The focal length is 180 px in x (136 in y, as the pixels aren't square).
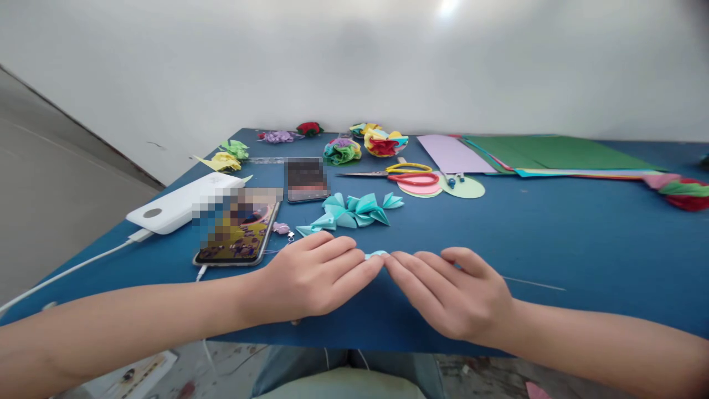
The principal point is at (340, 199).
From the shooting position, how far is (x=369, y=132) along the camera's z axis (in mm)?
395

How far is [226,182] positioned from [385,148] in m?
0.32

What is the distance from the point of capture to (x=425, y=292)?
0.428 feet

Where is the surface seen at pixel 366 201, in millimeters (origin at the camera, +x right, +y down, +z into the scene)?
(40, 4, 266)

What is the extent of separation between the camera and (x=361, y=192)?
31.7 centimetres

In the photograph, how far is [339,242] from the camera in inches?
5.76

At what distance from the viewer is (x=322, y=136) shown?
537 millimetres

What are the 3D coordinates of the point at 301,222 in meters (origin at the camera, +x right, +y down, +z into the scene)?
(-0.059, 0.047, 0.266)

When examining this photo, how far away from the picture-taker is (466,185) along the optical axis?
1.139 ft

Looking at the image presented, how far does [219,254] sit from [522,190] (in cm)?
53.4

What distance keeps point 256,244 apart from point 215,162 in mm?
244

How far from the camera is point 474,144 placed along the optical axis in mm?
472

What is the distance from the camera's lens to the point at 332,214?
0.26 m

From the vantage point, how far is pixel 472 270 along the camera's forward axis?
5.13 inches

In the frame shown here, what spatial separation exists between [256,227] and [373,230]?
16.8 centimetres

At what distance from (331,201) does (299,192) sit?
0.222ft

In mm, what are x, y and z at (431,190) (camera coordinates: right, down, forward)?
(172, -22, 330)
